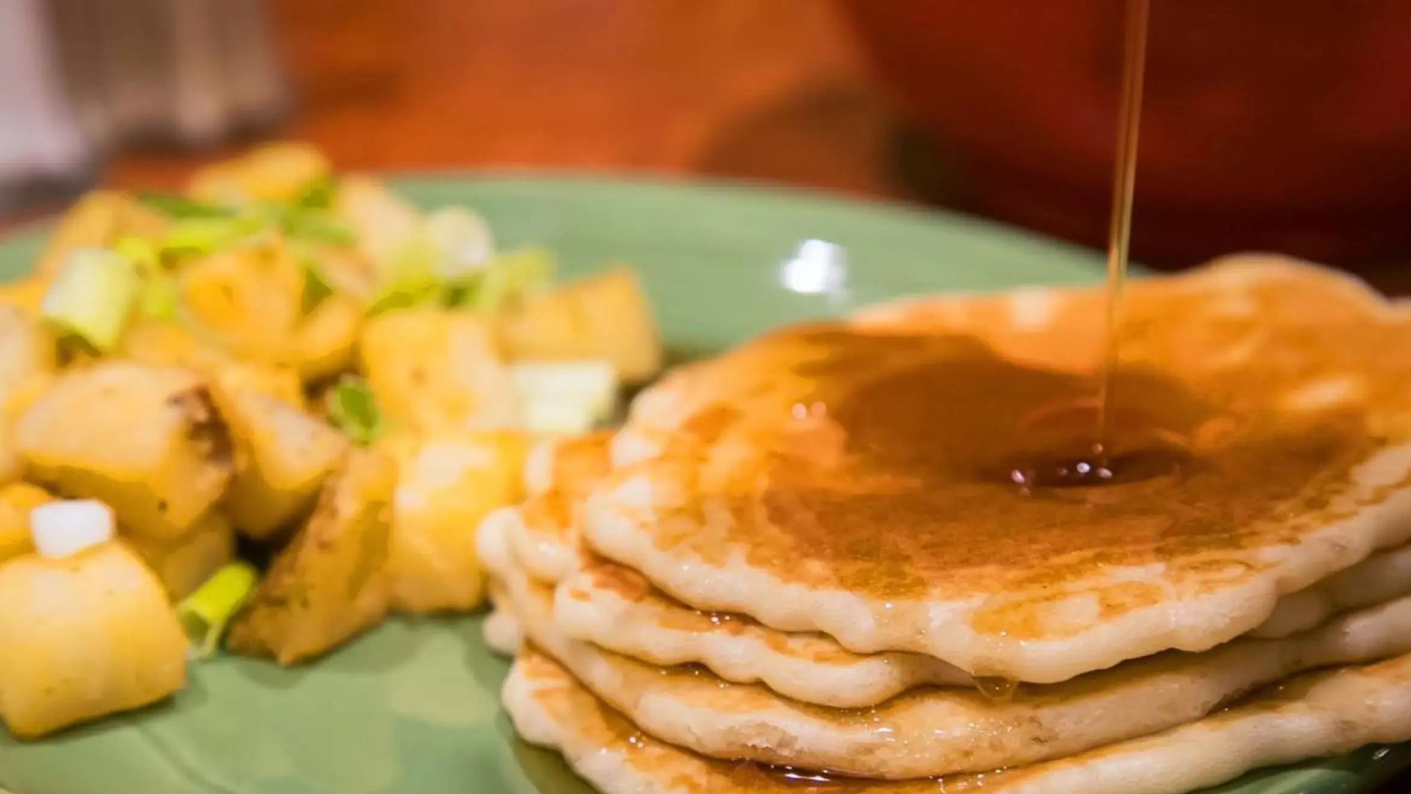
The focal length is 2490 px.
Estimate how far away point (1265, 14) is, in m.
0.363
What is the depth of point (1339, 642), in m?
0.256
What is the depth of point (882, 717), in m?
0.254
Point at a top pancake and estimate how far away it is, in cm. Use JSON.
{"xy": [1067, 569], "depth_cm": 25.5}
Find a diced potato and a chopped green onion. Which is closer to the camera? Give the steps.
Diced potato: pixel (66, 637), depth ≈ 27.4 cm
Chopped green onion: pixel (565, 393), depth ≈ 33.7 cm
Comparison: 27.4 < 33.7
Closer to the camera: diced potato
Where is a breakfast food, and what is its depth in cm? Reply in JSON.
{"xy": [994, 601], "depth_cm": 25.1}
